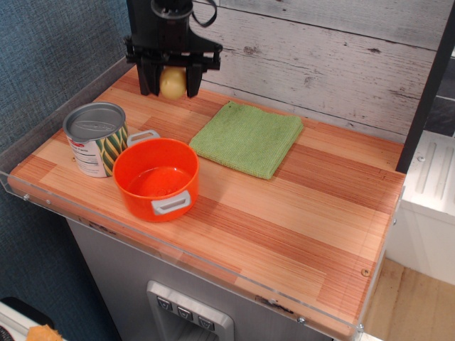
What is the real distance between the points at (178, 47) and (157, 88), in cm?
6.6
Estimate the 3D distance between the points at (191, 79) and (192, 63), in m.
0.018
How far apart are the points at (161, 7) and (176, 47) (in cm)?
4.6
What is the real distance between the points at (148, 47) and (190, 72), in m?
0.049
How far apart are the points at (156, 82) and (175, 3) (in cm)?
10.3
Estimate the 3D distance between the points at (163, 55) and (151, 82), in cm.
3.3
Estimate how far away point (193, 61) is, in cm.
46.0
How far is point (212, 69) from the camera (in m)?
0.469
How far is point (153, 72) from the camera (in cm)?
46.3
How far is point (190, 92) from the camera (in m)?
0.487
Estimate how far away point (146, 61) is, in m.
0.451
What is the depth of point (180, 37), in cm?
42.8
